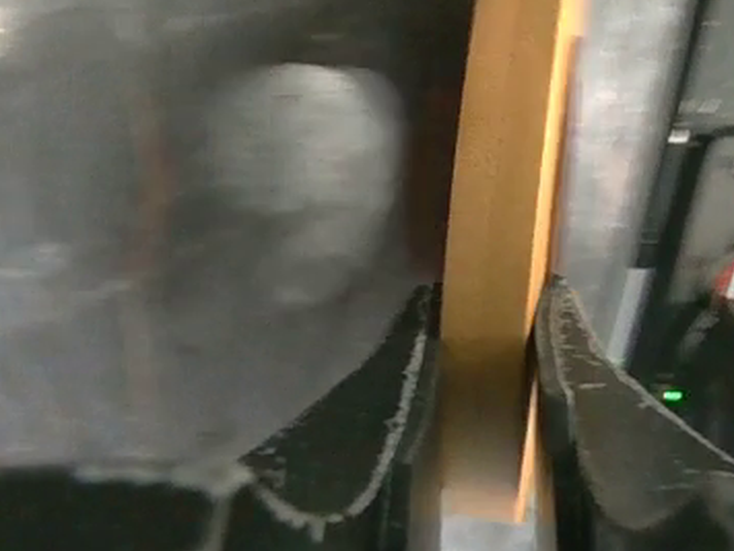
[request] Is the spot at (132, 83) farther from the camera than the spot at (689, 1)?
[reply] No.
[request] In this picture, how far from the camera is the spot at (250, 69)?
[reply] 156mm.
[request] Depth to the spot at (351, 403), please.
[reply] 96mm.
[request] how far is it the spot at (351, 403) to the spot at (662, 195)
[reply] 235mm.
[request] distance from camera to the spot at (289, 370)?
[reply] 195mm.
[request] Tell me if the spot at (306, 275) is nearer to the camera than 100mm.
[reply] No.
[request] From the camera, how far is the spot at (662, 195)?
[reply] 302mm.
